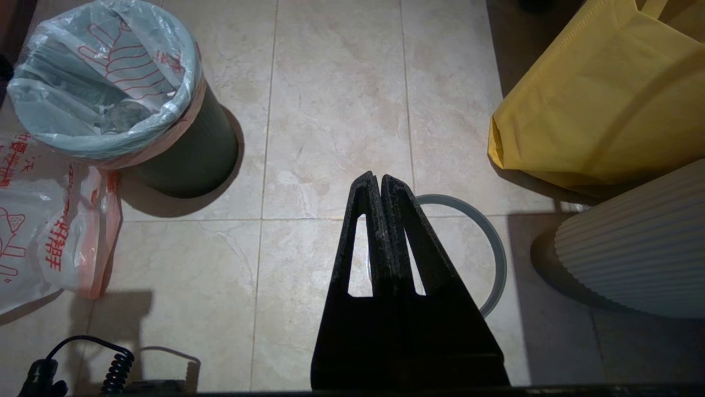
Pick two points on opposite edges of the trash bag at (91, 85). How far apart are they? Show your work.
Actual size ~ 26.5 cm
Edges: (18, 116), (195, 43)
Size in the image = sqrt((195 - 18)**2 + (116 - 43)**2) = 191 px
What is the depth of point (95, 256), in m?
0.637
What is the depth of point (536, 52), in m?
0.803
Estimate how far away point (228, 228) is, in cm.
69.9
